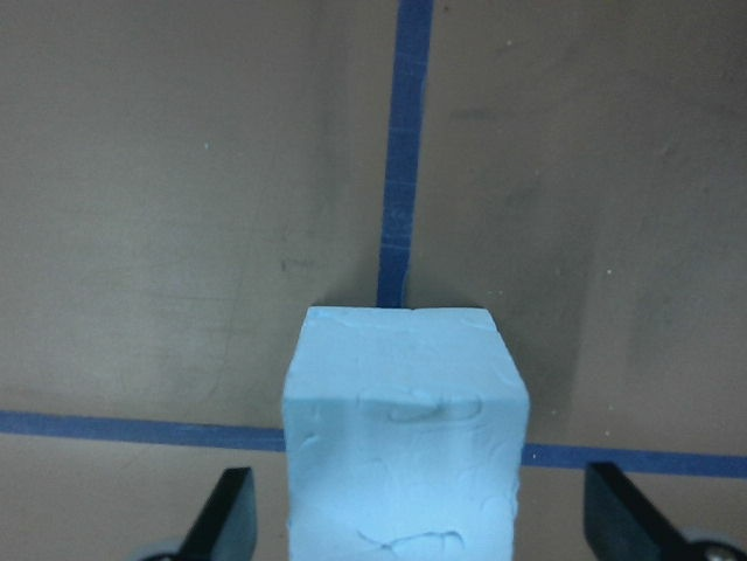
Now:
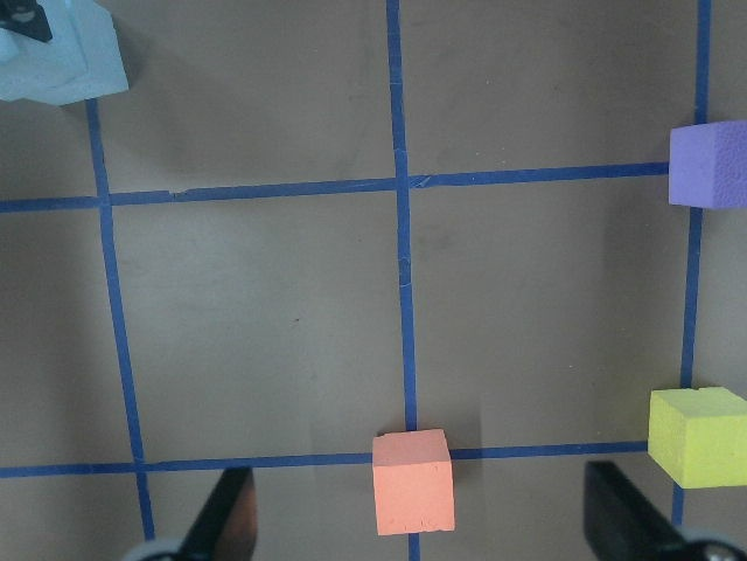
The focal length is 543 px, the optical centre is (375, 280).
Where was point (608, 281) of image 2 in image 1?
out of view
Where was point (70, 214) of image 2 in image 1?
out of view
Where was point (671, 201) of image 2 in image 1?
out of view
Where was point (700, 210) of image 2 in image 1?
out of view
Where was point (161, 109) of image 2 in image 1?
out of view
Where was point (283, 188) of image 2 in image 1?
[121, 427]
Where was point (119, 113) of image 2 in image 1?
out of view
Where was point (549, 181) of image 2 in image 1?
[688, 475]
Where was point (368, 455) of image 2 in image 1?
out of view
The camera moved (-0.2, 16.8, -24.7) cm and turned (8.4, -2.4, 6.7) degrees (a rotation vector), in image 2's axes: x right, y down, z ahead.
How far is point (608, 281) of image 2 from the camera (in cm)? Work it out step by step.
Same point in image 1: out of view, so can't triangulate
Depth ≈ 45.1 cm
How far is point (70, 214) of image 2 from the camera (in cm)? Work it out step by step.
Same point in image 1: out of view, so can't triangulate
Depth ≈ 44.7 cm
